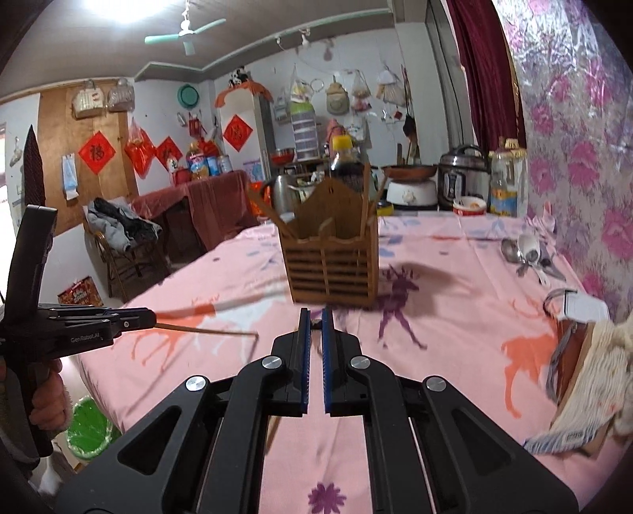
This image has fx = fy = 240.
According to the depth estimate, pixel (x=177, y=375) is 27 centimeters from the camera.
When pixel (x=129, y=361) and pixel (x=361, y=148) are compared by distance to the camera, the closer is pixel (x=129, y=361).
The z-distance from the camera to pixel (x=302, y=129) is 217 centimeters.
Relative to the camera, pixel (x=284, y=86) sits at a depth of 236 centimeters.
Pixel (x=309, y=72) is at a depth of 220 centimeters.
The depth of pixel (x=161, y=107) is 209 centimeters.
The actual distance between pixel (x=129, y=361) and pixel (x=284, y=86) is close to 298 centimeters.
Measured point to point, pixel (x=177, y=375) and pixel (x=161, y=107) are 313 centimeters apart.
